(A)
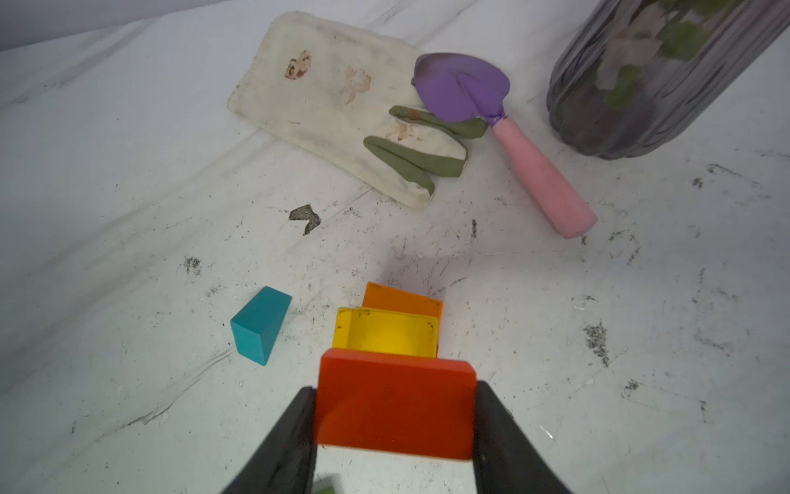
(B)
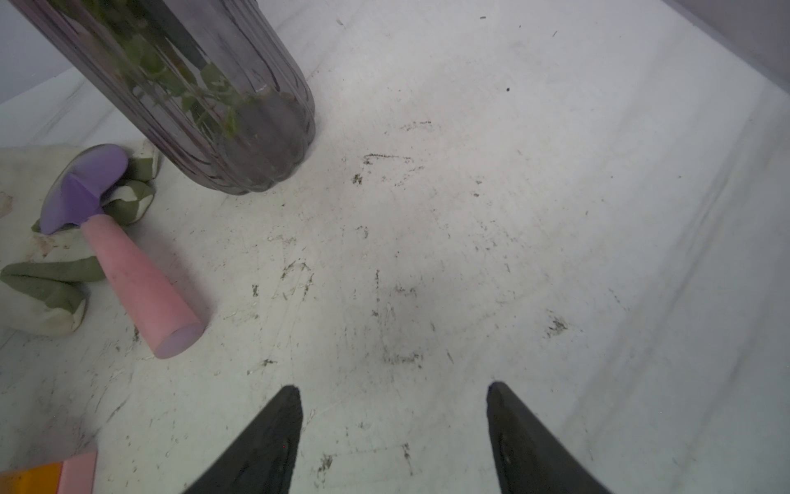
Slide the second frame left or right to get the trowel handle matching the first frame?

right

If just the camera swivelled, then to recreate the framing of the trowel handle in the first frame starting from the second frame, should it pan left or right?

left

